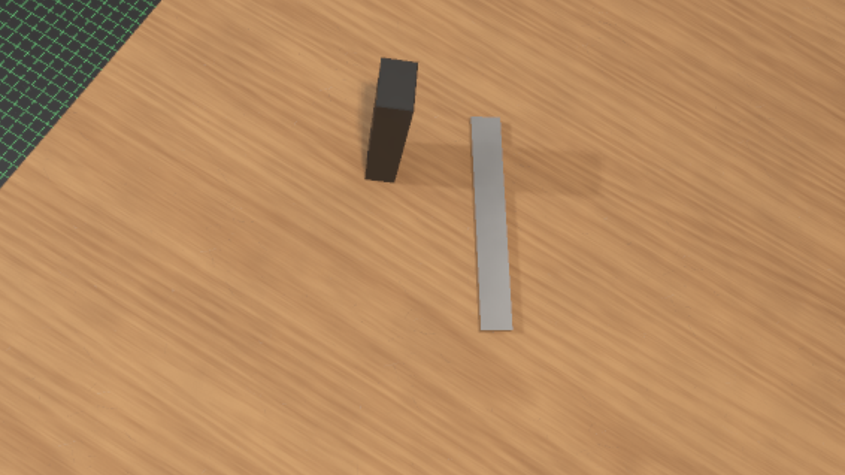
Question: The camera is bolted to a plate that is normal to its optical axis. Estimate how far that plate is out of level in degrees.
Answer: ~18 deg

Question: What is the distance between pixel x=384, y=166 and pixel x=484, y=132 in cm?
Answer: ~9cm

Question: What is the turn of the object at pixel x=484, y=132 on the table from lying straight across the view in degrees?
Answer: ~89 deg

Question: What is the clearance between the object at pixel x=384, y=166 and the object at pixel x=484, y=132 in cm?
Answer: ~6cm

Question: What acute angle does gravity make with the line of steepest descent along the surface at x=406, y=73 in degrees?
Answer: ~90 deg

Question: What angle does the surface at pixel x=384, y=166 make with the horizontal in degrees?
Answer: ~90 deg

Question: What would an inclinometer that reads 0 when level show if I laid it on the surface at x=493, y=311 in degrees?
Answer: ~0 deg

